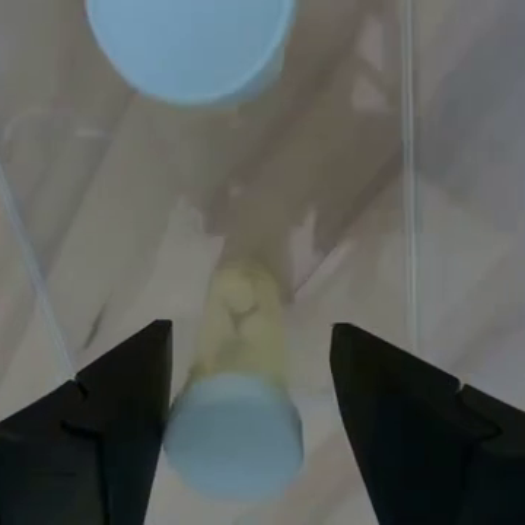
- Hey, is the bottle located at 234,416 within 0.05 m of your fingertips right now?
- yes
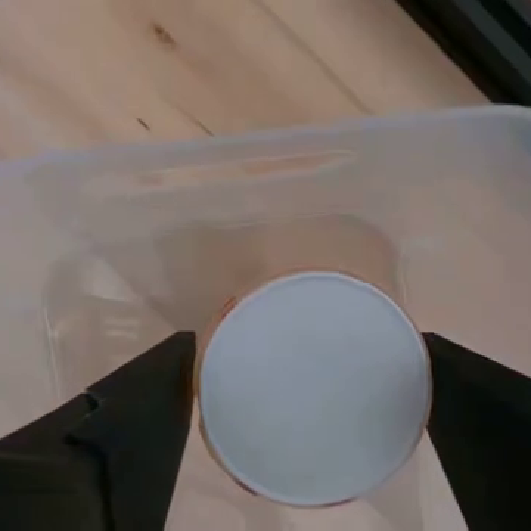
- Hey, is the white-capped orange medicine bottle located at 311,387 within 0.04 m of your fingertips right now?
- yes
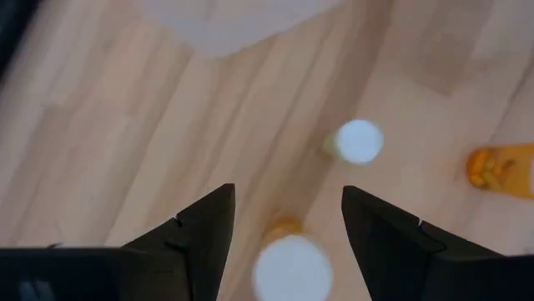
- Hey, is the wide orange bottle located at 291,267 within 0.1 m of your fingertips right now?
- yes
